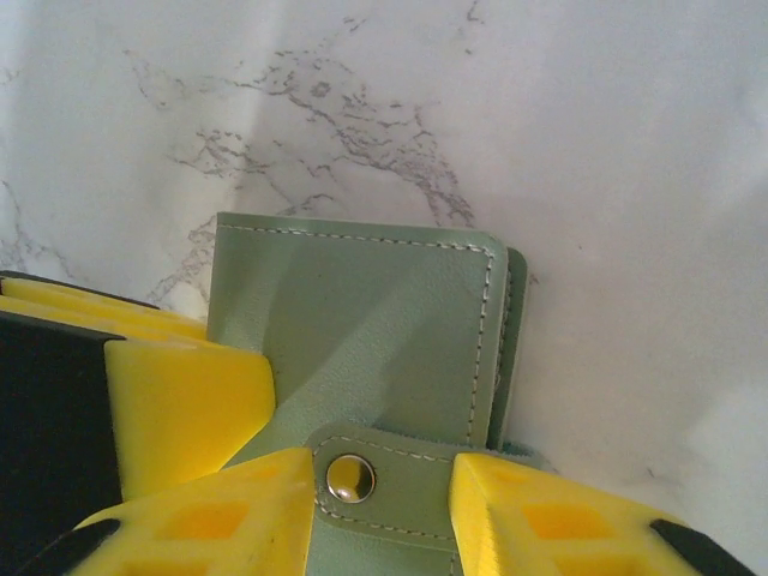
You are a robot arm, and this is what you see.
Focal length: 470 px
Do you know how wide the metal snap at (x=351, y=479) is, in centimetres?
1.0 centimeters.
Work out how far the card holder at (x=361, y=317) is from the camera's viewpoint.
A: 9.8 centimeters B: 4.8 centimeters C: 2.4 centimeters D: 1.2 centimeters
A
